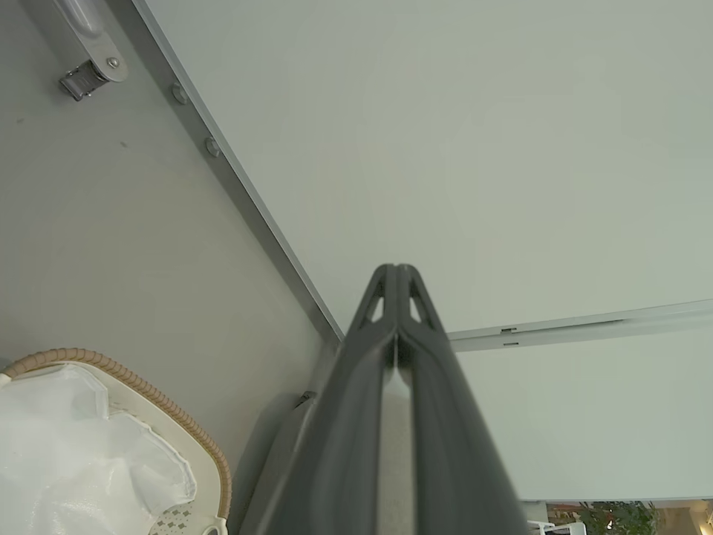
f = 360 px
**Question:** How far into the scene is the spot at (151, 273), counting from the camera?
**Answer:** About 23.7 in.

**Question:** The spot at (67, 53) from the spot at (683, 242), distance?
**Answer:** About 42.1 in.

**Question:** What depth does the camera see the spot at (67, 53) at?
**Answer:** About 21.5 in.

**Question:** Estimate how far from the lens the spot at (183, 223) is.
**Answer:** About 26.9 in.

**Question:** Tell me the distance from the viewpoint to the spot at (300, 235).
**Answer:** About 31.4 in.

